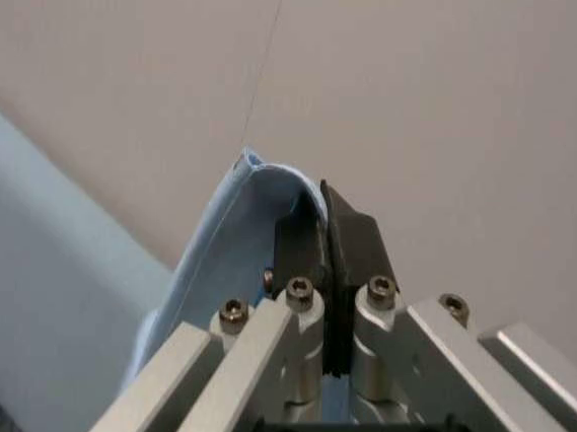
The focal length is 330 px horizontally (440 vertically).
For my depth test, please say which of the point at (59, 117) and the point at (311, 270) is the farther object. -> point at (59, 117)
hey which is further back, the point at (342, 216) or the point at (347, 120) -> point at (347, 120)
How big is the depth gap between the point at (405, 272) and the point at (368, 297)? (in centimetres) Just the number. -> 42
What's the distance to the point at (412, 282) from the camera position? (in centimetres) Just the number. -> 51
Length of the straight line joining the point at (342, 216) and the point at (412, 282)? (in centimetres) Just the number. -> 44
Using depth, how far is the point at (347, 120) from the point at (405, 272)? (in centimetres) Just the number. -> 20
